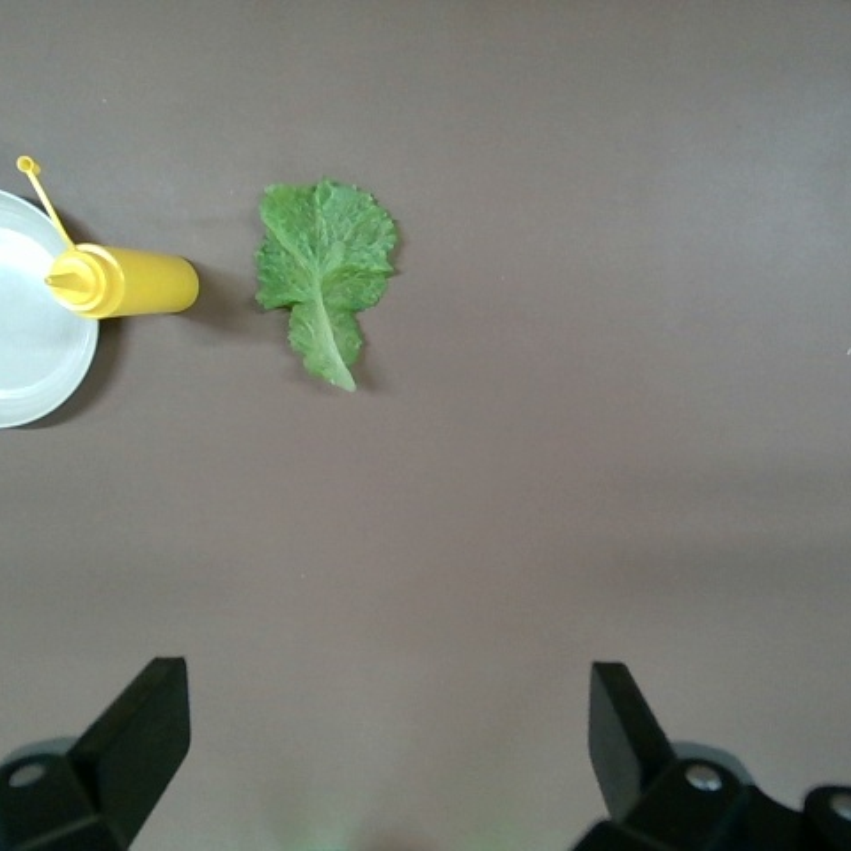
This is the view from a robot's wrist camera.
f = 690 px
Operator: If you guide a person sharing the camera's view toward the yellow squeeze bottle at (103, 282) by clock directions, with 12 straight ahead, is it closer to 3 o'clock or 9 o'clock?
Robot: 9 o'clock.
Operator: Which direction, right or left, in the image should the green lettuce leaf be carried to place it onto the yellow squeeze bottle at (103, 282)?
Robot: Left.
